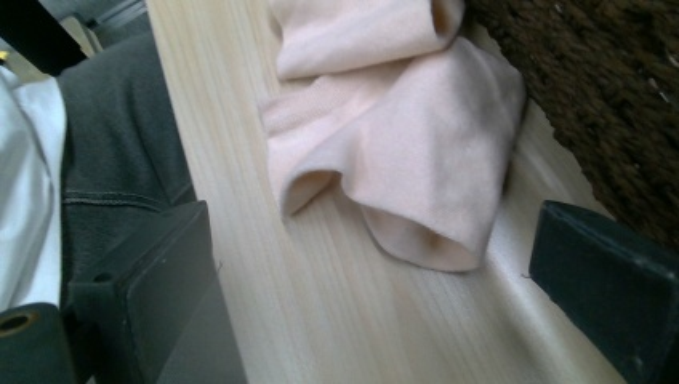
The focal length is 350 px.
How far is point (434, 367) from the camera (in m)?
0.12
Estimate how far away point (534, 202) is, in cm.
13.4
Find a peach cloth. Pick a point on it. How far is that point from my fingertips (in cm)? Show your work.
Where the fingertips would meet: at (366, 212), depth ≈ 11.2 cm
Peach cloth: at (402, 124), depth ≈ 12.8 cm
Ahead = object depth - fingertip depth = 12.8 - 11.2 = 1.6 cm
Right of the fingertips ≈ 1.5 cm
Down from the fingertips ≈ -3.1 cm
Distance = sqrt(ahead^2 + right^2 + down^2) = sqrt(1.6^2 + 1.5^2 + (-3.1)^2) = 3.8 cm
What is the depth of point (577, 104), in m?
0.12
